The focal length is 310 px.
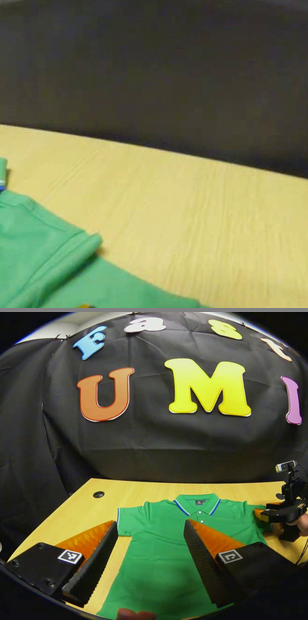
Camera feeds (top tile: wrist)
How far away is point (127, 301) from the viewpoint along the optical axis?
0.142 meters

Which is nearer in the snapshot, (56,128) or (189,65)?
(189,65)

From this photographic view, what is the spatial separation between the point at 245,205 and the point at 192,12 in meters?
0.202

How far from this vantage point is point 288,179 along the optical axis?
278 mm

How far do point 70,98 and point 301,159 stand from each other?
0.880 ft

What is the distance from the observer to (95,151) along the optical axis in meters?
0.301

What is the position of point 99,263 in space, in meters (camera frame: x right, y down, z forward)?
(-0.034, 0.074, 0.166)

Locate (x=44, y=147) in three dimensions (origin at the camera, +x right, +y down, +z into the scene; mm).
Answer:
(-116, -10, 302)

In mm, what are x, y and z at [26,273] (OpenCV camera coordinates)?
(-77, 78, 152)

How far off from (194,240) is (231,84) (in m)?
0.173

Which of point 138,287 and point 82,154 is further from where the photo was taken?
point 82,154

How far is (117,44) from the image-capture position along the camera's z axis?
11.10 inches

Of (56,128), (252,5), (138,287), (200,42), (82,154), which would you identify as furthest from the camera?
(56,128)

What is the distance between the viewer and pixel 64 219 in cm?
20.0

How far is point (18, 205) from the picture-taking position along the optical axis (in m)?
0.210

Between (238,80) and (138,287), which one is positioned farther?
(238,80)

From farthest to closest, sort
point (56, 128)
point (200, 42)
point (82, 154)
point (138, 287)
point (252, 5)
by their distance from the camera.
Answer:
point (56, 128) → point (82, 154) → point (200, 42) → point (252, 5) → point (138, 287)

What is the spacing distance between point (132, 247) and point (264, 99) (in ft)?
0.662

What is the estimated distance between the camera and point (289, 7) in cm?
21.9

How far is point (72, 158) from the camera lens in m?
0.282

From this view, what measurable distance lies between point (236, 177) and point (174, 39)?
6.33 inches

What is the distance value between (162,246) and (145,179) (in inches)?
3.46

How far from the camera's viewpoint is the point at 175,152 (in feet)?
1.092
